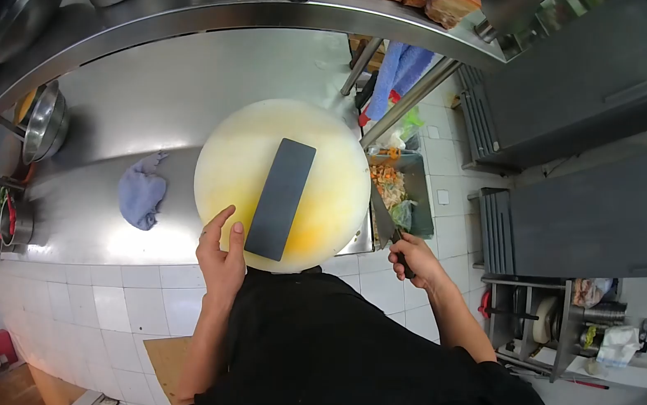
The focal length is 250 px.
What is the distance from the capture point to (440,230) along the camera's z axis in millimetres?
1593

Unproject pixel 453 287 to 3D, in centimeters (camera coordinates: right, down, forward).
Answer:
(23.9, 15.4, 40.4)

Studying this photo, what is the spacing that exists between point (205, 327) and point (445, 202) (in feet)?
5.468

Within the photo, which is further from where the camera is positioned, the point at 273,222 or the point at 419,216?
the point at 419,216

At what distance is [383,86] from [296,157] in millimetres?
254

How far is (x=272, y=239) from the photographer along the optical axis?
44.4cm

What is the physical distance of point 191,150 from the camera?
0.554 m

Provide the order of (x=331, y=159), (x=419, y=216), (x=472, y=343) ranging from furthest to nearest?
(x=419, y=216)
(x=331, y=159)
(x=472, y=343)

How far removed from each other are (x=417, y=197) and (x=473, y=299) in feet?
3.735

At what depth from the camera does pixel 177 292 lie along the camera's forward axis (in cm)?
117.4

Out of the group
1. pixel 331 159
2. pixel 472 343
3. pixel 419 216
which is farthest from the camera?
pixel 419 216

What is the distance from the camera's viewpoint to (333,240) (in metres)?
0.504

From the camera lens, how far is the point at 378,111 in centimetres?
55.8

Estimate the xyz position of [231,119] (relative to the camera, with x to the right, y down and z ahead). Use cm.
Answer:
(-19.0, -17.3, 48.2)

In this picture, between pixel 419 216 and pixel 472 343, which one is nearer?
pixel 472 343

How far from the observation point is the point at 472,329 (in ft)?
1.140

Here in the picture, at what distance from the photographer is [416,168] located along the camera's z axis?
98.1 centimetres

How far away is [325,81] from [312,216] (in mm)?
413

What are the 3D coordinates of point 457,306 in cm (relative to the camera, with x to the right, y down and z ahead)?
(24.0, 18.4, 38.2)

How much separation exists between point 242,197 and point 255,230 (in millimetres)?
63

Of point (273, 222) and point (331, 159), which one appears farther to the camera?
point (331, 159)

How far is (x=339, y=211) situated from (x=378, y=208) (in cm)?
12.7

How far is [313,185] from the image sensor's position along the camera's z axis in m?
0.501
